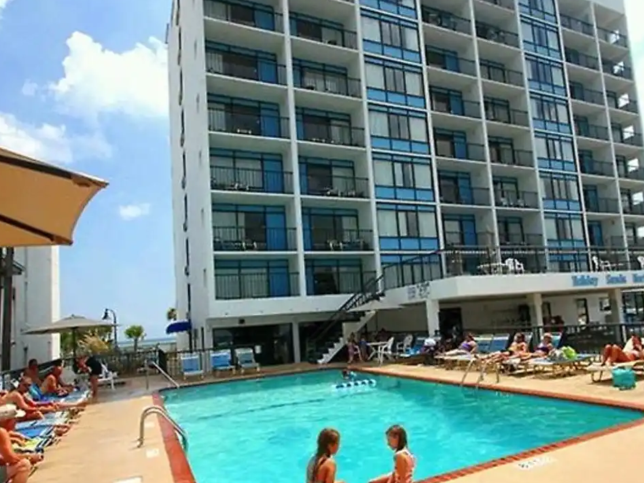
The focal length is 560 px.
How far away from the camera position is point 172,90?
120ft

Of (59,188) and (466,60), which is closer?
(59,188)

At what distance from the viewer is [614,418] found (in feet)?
28.5

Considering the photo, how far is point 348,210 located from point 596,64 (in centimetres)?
2253

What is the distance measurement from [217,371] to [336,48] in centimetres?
1611

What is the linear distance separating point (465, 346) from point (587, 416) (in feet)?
25.1

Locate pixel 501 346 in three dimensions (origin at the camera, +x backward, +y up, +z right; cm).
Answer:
(-1616, -308, 528)

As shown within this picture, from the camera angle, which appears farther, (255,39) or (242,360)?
(255,39)

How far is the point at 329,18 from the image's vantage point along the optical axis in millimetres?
28608

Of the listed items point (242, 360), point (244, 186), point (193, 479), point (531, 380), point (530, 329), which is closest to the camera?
point (193, 479)

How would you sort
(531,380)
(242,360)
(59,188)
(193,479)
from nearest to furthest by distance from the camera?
(59,188) → (193,479) → (531,380) → (242,360)

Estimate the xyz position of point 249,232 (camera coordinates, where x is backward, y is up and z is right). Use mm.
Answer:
(-25243, 400, -3216)

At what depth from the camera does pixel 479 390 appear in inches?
497

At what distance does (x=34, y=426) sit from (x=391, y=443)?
664 centimetres

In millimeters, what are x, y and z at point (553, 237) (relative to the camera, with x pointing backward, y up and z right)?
(-31337, 235, 13355)

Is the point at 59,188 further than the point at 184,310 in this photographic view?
No

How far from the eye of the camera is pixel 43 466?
799cm

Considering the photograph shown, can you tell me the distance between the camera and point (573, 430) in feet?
28.1

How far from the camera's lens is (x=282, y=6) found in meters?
26.3

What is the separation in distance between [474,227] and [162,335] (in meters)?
27.1

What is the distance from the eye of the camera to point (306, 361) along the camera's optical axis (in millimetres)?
24928

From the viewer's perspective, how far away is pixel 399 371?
16.7m

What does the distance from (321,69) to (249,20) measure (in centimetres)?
412
